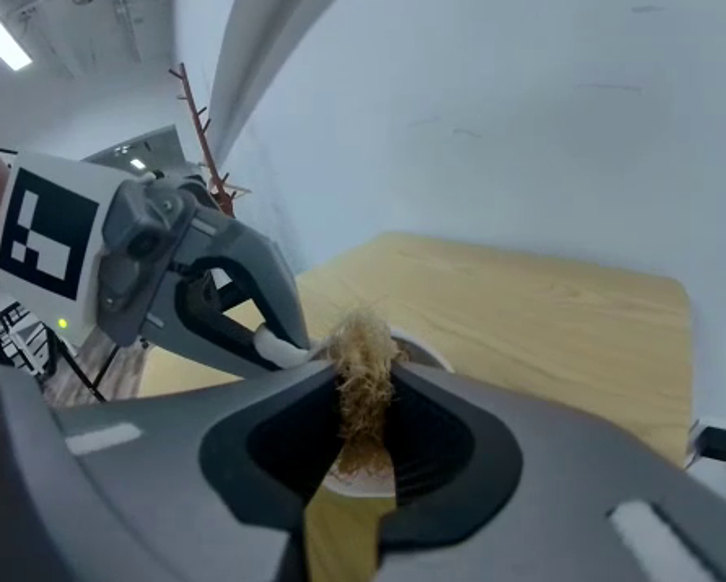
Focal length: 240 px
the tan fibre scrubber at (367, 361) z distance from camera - 4 inches
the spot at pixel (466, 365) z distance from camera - 10 inches
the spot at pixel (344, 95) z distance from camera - 18 inches
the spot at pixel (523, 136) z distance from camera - 10 inches
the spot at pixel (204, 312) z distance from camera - 6 inches
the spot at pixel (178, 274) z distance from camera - 5 inches
